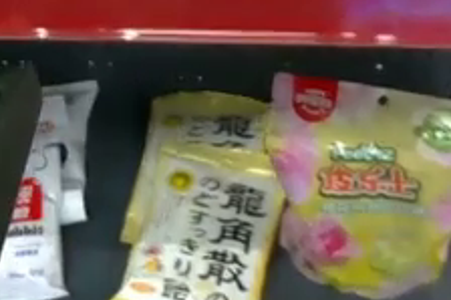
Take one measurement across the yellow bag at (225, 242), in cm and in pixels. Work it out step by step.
Actual span ≈ 12.0 cm
Edge pixels: (148, 225), (270, 253)
Apparent span = sqrt((270 - 148)^2 + (253 - 225)^2) = 125 px
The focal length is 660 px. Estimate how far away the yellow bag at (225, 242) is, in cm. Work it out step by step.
Distance from the camera = focal length * actual span / apparent span = 660 * 12.0 / 125 = 63.4 cm
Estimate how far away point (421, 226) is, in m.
0.556
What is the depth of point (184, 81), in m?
0.765
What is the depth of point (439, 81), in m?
0.724
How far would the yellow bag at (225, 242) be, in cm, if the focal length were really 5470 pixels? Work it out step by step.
Distance from the camera = focal length * actual span / apparent span = 5470 * 12.0 / 125 = 525.1 cm
